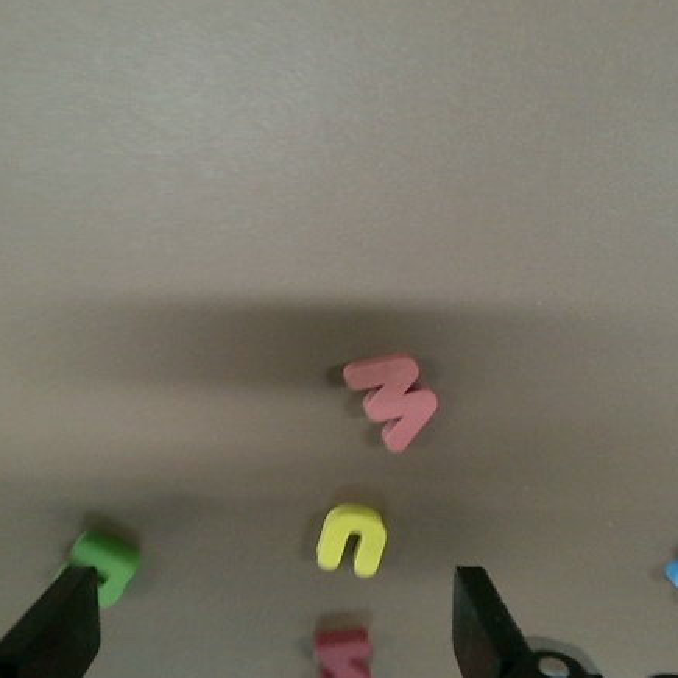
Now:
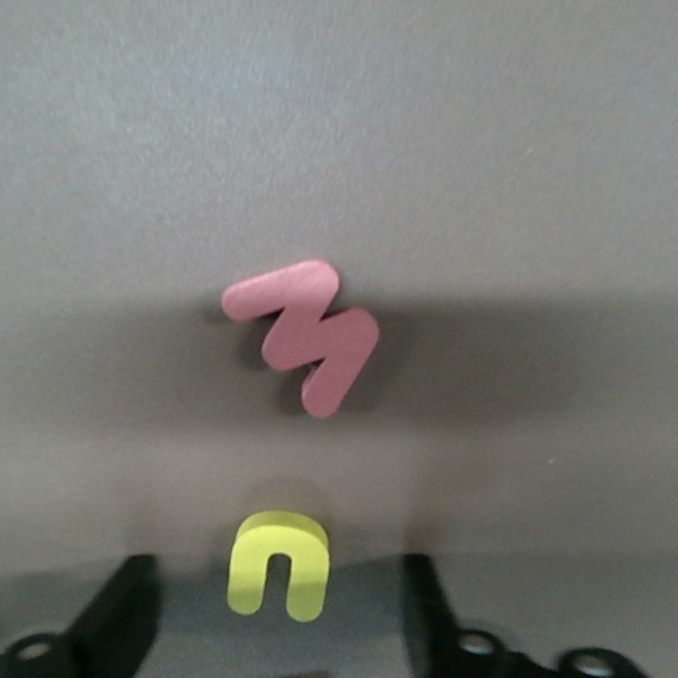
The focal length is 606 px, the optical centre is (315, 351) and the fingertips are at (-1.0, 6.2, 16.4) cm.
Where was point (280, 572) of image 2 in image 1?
[352, 544]
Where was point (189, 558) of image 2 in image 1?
[292, 530]
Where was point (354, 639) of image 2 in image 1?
[390, 588]
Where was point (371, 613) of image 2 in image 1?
[407, 572]
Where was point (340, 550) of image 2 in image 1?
[393, 530]
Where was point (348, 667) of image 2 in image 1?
[382, 607]
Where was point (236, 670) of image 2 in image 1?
[311, 605]
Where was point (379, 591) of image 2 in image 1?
[412, 559]
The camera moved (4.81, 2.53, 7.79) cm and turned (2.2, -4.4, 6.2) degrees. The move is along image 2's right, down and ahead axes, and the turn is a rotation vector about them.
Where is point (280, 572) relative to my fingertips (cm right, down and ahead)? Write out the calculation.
Same point in image 1: (352, 544)
Lens distortion: small
Corrected for the turn = (352, 544) rotated by (-2.2, 4.4, -6.2) degrees = (422, 564)
Shift in x = 422 − 280 = 142 px
Pixels from centre = 422 − 315 = 107 px
Depth = (focal length × move right − pixels from centre × move ahead) / shift = (606 × 4.81 − 107 × 7.79) / 142 = (2914.86 − 833.53) / 142 = 2081.33 / 142 = 14.7 cm
Right of the camera = (x − centre x) × depth / focal length = (280 − 315) × 14.7 / 606 = -0.8 cm
Down from the camera = (y − centre y) × depth / focal length = (572 − 351) × 14.7 / 606 = 5.4 cm
From the fingertips = (right, down, depth) − fingertips = (-0.8, 5.4, 14.7) − (-1.0, 6.2, 16.4) = (0.2, -0.8, -1.7) cm
Between the fingers? maybe
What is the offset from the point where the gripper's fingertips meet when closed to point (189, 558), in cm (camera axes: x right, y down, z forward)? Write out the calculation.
Same point in image 1: (292, 530)
Lens distortion: small
Corrected for the turn = (292, 530) rotated by (-2.2, 4.4, -6.2) degrees = (359, 555)
Shift in x = 359 − 189 = 170 px
Pixels from centre = 359 − 315 = 44 px
Depth = (focal length × move right − pixels from centre × move ahead) / shift = (606 × 4.81 − 44 × 7.79) / 170 = (2914.86 − 342.76) / 170 = 2572.1 / 170 = 15.1 cm
Right of the camera = (x − centre x) × depth / focal length = (189 − 315) × 15.1 / 606 = -3.1 cm
Down from the camera = (y − centre y) × depth / focal length = (558 − 351) × 15.1 / 606 = 5.2 cm
From the fingertips = (right, down, depth) − fingertips = (-3.1, 5.2, 15.1) − (-1.0, 6.2, 16.4) = (-2.1, -1.0, -1.3) cm
Between the fingers? maybe
